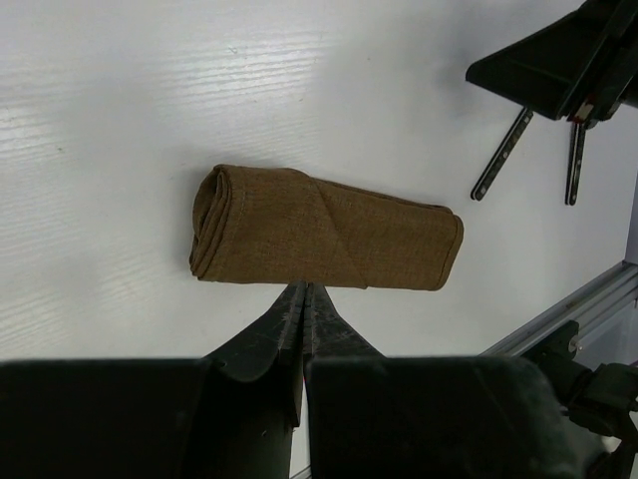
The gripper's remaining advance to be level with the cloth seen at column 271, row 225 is 98 millimeters.
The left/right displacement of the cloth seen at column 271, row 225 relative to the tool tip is 28 millimeters left.
